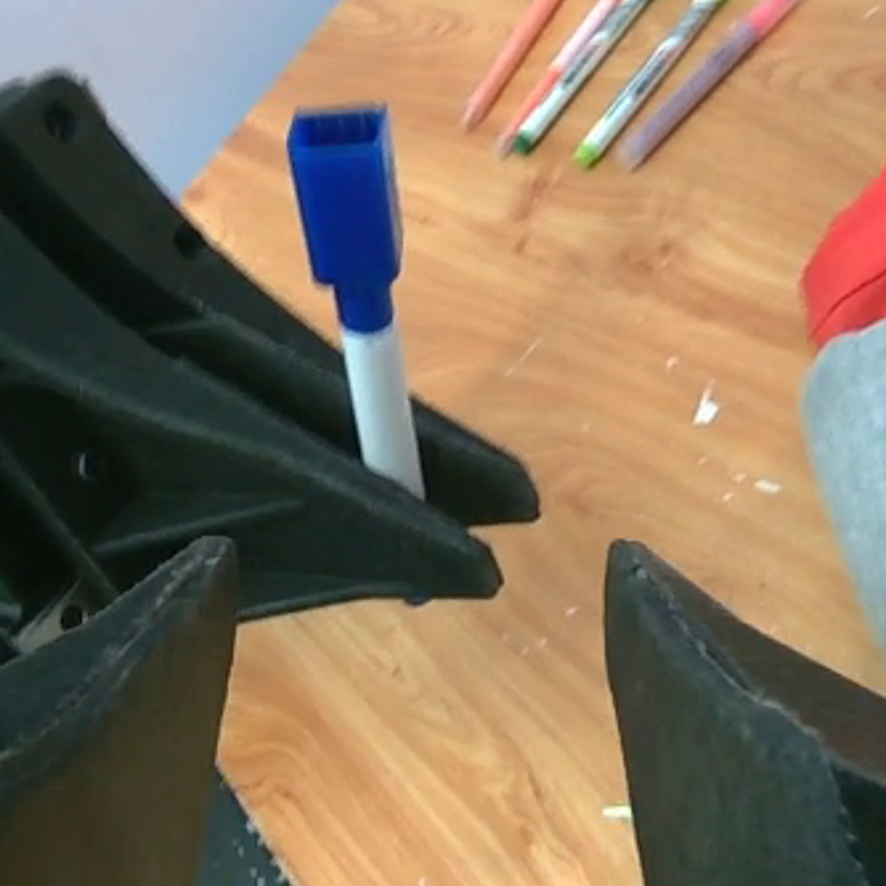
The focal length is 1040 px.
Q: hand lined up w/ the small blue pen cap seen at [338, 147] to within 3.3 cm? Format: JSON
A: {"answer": false}
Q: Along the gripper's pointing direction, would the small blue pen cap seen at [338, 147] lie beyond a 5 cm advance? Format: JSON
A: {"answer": false}
